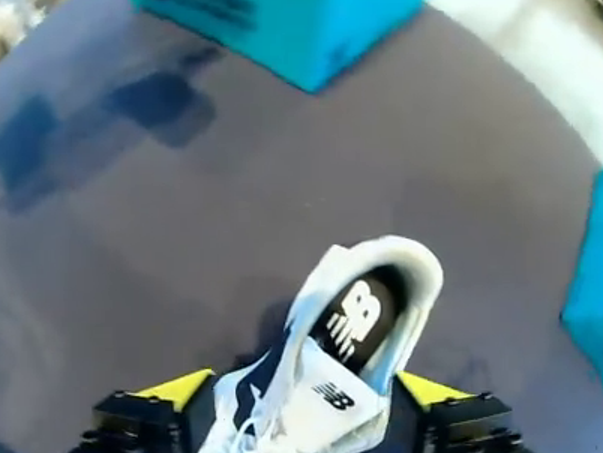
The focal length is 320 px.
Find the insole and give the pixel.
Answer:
[365,317]

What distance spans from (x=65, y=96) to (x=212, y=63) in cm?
21.4

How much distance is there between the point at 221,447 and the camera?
180 mm

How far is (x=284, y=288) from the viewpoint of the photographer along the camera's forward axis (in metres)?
0.275

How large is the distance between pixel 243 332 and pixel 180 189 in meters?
0.148

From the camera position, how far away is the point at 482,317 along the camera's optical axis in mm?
284

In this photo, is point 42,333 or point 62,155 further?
point 62,155

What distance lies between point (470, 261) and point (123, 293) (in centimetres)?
34.9

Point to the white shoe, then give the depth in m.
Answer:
[287,432], 0.157 m

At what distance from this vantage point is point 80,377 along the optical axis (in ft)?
0.762

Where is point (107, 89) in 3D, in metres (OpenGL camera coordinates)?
(-0.244, 0.181, -0.320)

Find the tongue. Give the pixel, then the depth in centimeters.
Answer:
[324, 398], 14.9 centimeters

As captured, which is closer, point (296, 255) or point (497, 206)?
point (296, 255)

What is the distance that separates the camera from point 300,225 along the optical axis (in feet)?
0.957

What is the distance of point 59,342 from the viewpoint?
0.784 feet

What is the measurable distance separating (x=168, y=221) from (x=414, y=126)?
282mm

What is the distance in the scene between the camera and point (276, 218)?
292 mm

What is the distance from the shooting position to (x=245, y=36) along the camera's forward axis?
1.002 feet

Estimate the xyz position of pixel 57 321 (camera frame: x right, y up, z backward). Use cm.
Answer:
(-25.4, -9.1, -24.5)
